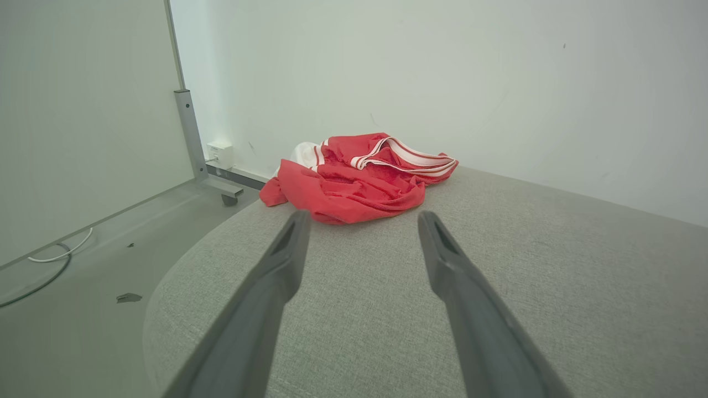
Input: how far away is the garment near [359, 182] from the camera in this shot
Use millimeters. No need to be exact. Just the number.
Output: 356
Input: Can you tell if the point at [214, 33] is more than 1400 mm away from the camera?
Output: no
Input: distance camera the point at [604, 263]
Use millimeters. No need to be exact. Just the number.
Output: 282
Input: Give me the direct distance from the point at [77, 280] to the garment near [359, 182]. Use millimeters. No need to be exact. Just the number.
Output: 898
